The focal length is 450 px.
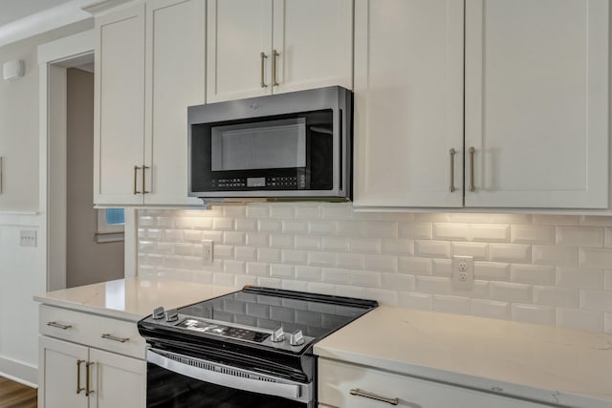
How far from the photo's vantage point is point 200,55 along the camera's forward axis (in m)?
2.08

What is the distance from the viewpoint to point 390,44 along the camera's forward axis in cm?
164

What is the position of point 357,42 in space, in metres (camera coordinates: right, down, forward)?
(0.19, -0.61, 1.70)

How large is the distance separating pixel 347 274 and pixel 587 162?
1051 millimetres

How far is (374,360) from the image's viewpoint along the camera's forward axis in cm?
134

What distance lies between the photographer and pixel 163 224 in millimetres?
2604

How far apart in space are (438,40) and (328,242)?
975mm

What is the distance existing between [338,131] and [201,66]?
80 cm

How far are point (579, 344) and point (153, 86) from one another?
81.8 inches

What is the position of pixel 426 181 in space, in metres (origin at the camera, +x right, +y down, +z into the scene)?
(0.42, -0.08, 1.57)

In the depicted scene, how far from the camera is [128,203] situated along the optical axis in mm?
2322

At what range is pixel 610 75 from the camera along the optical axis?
1.31 meters

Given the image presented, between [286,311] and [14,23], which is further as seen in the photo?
[14,23]

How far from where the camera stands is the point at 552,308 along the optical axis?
1642 millimetres

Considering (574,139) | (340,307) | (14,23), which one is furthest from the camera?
(14,23)

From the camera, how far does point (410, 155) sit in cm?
161

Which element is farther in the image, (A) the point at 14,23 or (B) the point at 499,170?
(A) the point at 14,23

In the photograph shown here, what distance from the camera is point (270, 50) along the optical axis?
1893 millimetres

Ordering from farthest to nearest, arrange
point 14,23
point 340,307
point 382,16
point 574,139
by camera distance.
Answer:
point 14,23
point 340,307
point 382,16
point 574,139

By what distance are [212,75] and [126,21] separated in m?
0.68

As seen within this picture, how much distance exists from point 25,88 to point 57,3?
0.73m

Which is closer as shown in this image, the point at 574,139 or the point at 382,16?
the point at 574,139

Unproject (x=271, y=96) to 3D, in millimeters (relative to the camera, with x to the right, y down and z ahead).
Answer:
(-139, -428, 1815)
